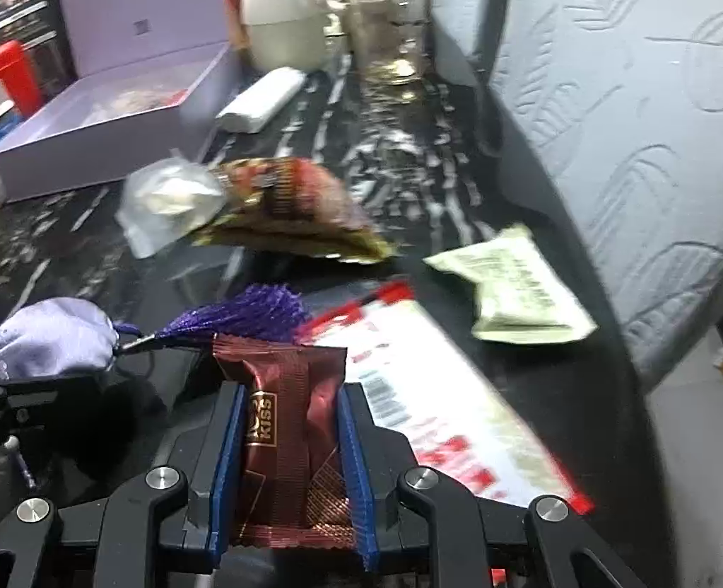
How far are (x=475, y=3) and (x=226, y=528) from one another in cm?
68.3

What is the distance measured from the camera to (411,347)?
7.28 inches

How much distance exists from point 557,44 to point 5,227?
56.4cm

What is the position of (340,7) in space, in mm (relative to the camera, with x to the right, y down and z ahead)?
(-13, -340, 439)

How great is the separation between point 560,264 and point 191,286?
0.691ft

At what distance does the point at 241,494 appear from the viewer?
0.097 meters

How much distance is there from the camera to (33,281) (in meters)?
0.241

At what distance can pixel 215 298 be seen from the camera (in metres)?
0.224

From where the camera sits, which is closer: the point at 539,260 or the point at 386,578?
the point at 386,578

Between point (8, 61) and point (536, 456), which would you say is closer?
point (536, 456)

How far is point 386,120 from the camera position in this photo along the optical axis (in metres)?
0.370

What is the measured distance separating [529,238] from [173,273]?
215 millimetres

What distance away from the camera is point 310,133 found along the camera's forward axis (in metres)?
0.357

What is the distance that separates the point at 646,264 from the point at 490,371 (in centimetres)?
14.5

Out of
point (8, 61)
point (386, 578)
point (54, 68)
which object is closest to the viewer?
point (386, 578)

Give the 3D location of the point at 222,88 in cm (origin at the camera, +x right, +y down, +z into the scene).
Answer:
(-13.7, -21.1, 39.5)

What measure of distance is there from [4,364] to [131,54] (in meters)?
0.469

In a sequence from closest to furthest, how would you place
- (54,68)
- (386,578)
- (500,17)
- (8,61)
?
(386,578), (8,61), (54,68), (500,17)

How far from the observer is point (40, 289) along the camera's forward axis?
23.5cm

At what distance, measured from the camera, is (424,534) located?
69 mm

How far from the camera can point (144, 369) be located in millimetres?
192

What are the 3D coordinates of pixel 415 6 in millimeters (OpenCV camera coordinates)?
(66, -290, 373)

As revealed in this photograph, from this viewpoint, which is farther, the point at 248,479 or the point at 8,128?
the point at 8,128
